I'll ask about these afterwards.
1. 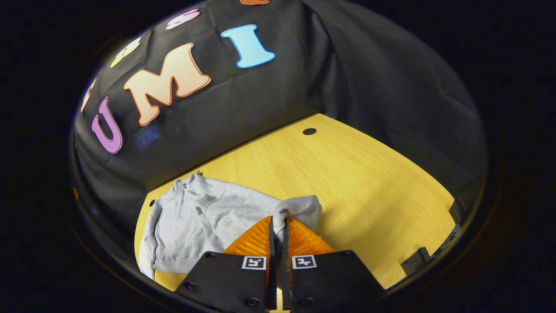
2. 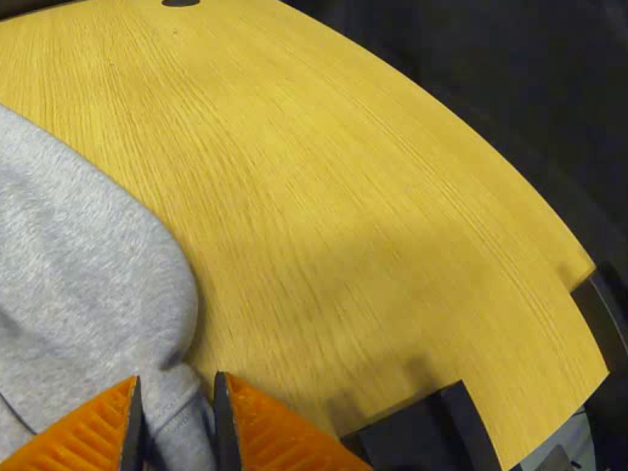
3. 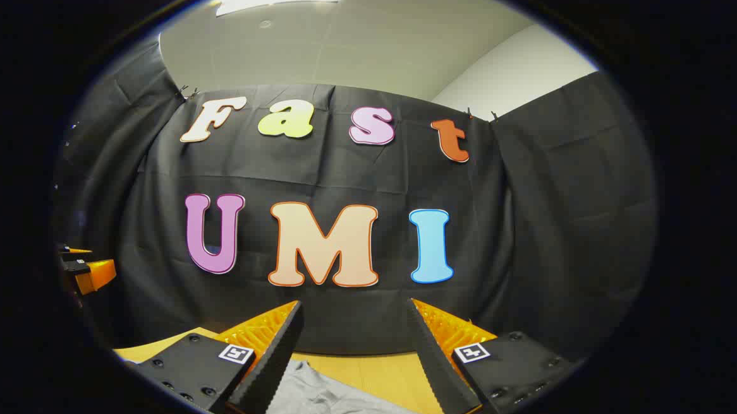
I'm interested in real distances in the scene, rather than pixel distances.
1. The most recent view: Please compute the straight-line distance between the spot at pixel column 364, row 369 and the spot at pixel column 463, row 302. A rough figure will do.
21in
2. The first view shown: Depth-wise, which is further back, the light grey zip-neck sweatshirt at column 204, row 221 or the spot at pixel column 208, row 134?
the spot at pixel column 208, row 134
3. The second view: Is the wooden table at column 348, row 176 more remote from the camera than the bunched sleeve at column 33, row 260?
yes
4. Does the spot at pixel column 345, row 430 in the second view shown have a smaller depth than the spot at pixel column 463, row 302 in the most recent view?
yes
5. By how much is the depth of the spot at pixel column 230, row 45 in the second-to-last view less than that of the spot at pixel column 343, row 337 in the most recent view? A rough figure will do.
8in
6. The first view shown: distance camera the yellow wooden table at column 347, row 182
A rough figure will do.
12in
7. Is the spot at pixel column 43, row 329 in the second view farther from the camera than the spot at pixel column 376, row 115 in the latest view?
no
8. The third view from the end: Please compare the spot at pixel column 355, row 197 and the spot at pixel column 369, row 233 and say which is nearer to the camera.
the spot at pixel column 369, row 233
